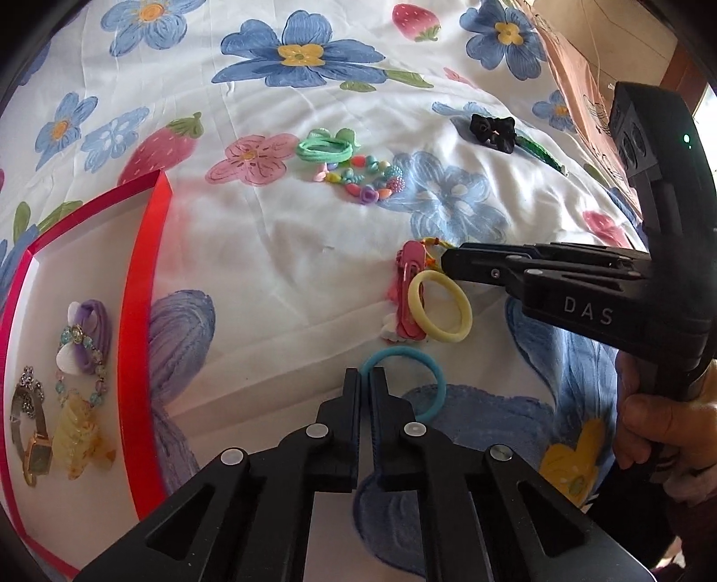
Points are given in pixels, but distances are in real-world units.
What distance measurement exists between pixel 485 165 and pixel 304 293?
0.215 m

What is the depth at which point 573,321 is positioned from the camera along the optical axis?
0.072 meters

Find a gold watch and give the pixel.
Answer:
(33, 440)

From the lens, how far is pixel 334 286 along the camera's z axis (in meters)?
0.147

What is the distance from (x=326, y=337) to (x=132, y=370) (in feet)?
0.330

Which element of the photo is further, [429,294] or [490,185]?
[490,185]

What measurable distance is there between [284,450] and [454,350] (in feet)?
0.310

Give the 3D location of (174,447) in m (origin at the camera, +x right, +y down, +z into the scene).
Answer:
(-0.090, 0.067, 0.096)

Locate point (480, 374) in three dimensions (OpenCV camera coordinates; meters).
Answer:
(0.057, 0.033, 0.123)

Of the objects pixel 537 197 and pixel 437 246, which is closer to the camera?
pixel 437 246

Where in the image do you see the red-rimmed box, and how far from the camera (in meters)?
[138, 313], 0.113 meters

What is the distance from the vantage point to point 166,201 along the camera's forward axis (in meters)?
0.163

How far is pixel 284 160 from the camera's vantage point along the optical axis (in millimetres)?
197

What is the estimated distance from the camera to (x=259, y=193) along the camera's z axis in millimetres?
179

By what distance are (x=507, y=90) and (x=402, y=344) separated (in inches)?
26.92

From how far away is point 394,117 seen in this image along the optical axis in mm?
246

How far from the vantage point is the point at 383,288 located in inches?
5.89

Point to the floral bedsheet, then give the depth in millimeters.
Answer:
[278, 250], 155 millimeters

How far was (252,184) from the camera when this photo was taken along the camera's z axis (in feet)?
0.602

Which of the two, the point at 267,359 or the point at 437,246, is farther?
the point at 437,246
